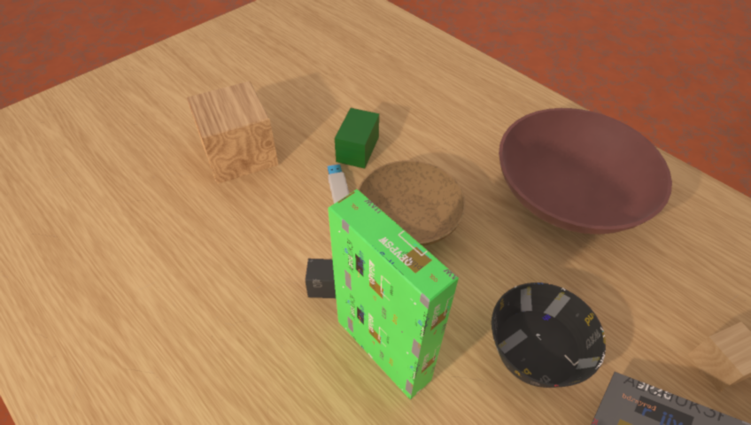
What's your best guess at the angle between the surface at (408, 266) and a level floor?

About 0°

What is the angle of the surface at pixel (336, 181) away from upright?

About 90°

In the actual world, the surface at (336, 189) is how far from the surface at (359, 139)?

About 4.9 cm

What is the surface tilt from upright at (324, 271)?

About 90°

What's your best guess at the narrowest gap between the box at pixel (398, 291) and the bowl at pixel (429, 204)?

About 4.8 cm

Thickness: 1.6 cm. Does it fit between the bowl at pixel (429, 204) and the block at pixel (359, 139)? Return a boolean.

True

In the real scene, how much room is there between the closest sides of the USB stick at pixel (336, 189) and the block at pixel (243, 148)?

About 4.6 cm

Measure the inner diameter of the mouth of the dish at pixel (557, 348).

About 7.3 cm

